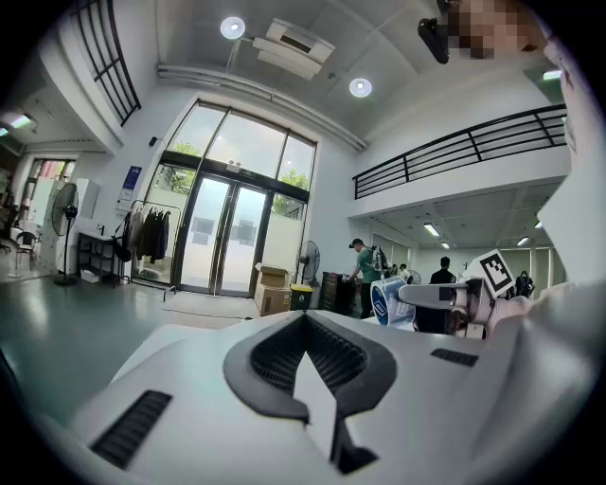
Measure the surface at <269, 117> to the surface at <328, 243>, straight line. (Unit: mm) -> 3625 mm.
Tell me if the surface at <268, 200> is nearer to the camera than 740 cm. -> Yes.
